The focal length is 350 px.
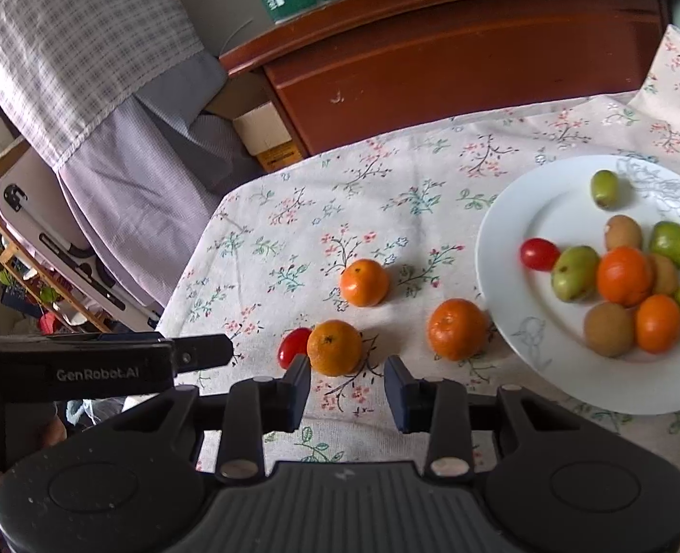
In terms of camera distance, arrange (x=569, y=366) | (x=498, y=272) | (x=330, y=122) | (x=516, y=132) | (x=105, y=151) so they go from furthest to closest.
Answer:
(x=105, y=151) → (x=330, y=122) → (x=516, y=132) → (x=498, y=272) → (x=569, y=366)

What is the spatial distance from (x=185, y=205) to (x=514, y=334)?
0.531m

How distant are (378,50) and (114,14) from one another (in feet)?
1.430

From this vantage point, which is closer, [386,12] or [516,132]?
[386,12]

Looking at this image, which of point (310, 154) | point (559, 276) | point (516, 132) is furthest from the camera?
point (310, 154)

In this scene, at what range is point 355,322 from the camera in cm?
23.9

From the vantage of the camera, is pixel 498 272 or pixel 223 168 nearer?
pixel 498 272

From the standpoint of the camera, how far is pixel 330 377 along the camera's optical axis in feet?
0.717

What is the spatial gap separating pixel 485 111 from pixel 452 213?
0.143m

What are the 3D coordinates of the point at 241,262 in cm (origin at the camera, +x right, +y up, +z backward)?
(-9.7, 1.4, -34.4)

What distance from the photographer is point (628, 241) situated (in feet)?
0.520

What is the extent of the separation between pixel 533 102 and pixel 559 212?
16.3 cm

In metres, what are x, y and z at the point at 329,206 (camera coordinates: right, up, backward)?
(-0.011, 0.068, -0.344)

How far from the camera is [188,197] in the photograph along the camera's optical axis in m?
0.533

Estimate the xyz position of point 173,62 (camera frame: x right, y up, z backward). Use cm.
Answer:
(-27.7, 35.4, -46.9)

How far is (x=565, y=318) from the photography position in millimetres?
169

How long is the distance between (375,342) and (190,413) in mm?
157

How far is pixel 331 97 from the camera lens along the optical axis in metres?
0.342

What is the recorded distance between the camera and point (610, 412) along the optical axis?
0.129 metres

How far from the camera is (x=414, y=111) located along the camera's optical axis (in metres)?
0.340

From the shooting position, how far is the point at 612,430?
0.408ft

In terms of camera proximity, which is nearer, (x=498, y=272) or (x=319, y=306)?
(x=498, y=272)

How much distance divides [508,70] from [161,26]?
535 mm
